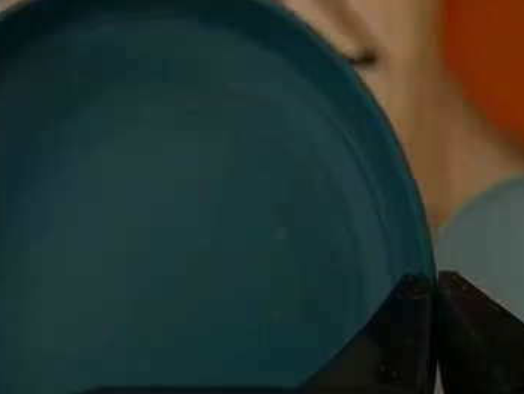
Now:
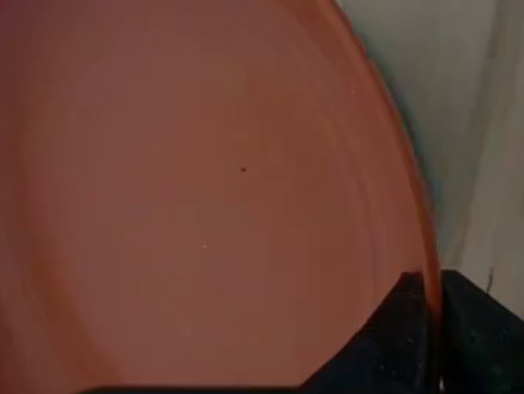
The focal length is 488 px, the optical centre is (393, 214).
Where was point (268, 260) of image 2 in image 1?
out of view
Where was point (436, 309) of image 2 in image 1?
on the gripper
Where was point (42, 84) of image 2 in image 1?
out of view
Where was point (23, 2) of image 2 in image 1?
out of view
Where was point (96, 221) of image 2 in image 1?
out of view
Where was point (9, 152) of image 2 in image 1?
out of view
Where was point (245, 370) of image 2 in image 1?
out of view
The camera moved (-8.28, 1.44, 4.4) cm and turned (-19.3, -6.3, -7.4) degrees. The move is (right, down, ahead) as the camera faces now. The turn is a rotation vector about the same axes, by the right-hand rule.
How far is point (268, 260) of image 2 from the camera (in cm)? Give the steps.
Same point in image 1: out of view, so can't triangulate
Depth by eye ≈ 14.4 cm
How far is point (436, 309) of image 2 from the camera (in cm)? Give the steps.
Same point in image 1: it moves with the camera, so can't triangulate
Depth by eye ≈ 9.1 cm
